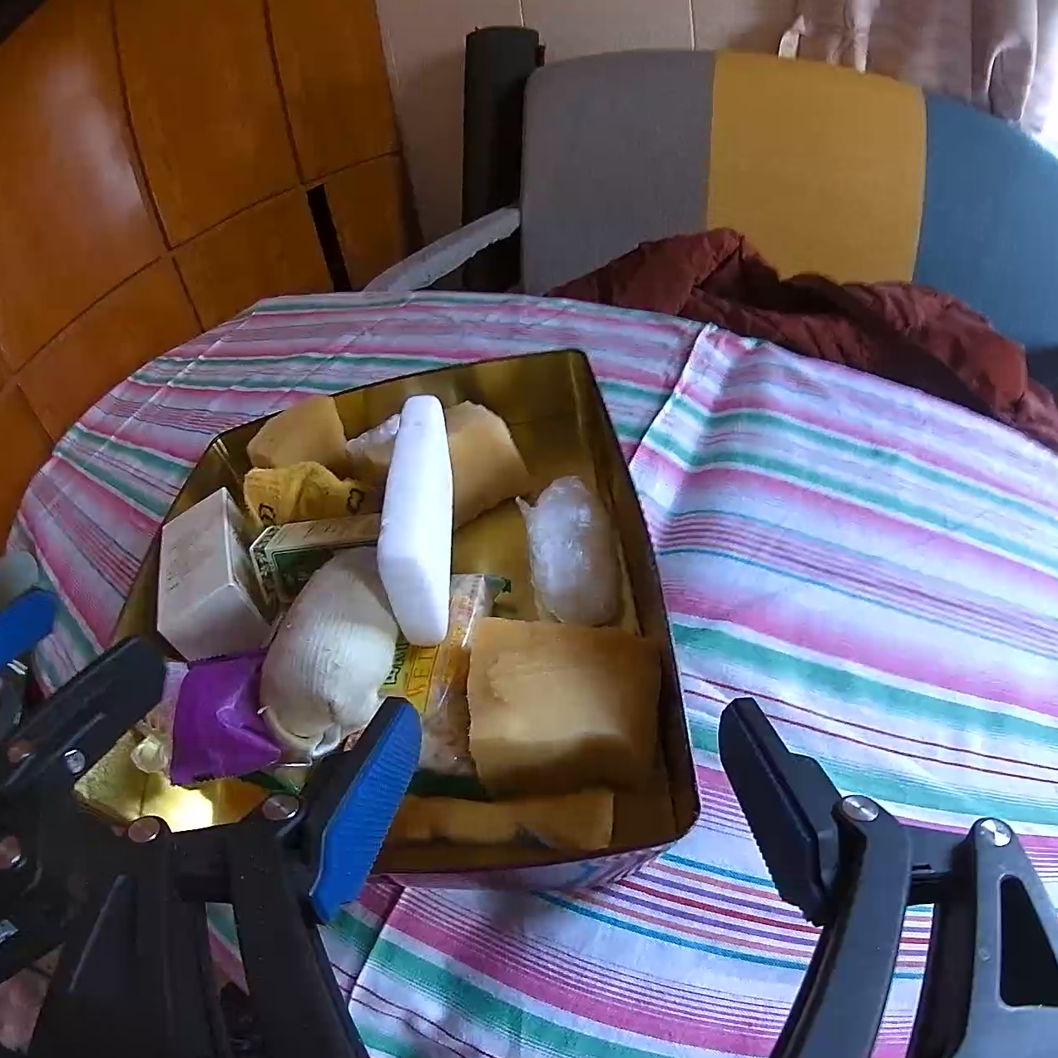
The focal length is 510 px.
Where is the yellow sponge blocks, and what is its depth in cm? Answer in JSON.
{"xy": [564, 704], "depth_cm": 16.6}
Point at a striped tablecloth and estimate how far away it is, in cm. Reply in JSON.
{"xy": [953, 584], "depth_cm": 23.3}
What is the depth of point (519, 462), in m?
0.27
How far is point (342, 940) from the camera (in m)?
0.15
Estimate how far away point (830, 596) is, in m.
0.23
